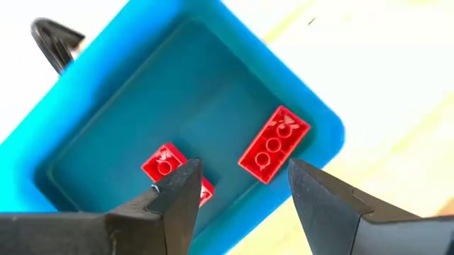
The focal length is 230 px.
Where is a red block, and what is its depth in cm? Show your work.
Position in the image: (286, 128)
Edge pixels: (252, 173), (295, 115)
Span in pixels = sqrt((295 - 252)**2 + (173 - 115)**2) = 72 px
Real span ~ 6.5 cm
Distance = focal length * real span / span in pixels = 230 * 6.5 / 72 = 20.8 cm
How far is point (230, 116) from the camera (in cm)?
23.2
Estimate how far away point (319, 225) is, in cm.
7.9
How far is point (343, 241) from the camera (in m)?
0.067
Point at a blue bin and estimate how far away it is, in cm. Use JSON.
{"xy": [177, 80], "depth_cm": 23.5}
